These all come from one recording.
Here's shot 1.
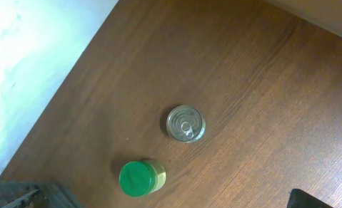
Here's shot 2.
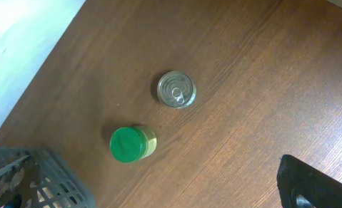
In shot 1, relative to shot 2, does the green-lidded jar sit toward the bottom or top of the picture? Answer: bottom
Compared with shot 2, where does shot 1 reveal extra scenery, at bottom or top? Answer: top
